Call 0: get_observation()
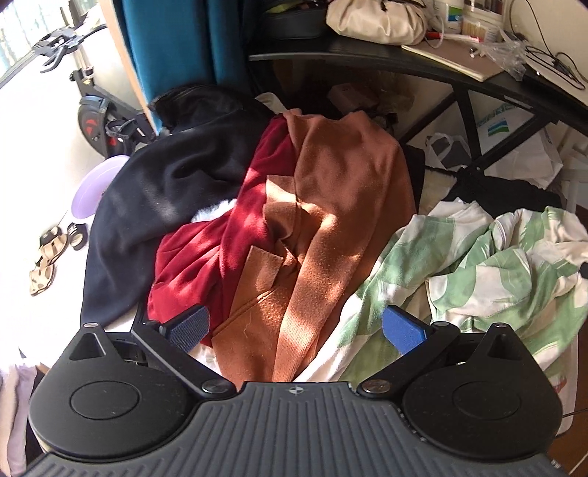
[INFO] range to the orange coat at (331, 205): 13.4 inches
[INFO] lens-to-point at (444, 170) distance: 20.1 inches
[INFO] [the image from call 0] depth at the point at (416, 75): 16.6 inches
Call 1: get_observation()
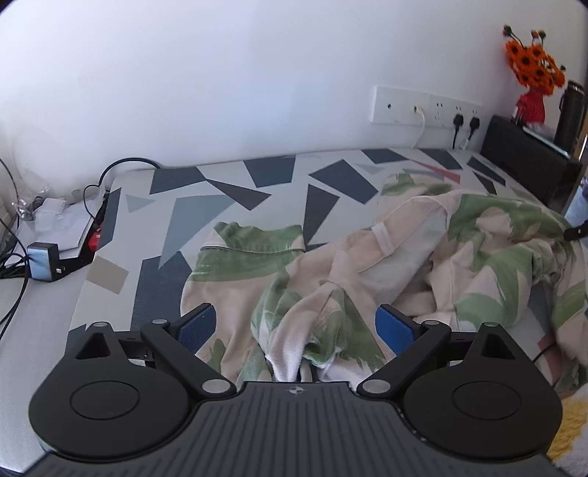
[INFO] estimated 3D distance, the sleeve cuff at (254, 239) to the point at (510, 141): 32.1 inches
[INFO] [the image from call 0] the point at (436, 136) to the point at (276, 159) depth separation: 19.4 inches
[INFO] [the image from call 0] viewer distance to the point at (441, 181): 18.1 inches
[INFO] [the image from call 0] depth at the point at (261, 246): 12.1 inches
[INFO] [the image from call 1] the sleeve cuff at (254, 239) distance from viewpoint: 13.0 inches
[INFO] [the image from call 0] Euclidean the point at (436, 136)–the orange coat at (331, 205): 32.2 inches
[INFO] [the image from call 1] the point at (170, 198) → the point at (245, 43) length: 12.7 inches
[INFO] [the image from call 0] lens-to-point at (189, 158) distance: 15.7 inches
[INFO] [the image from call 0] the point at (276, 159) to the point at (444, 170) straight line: 14.5 inches
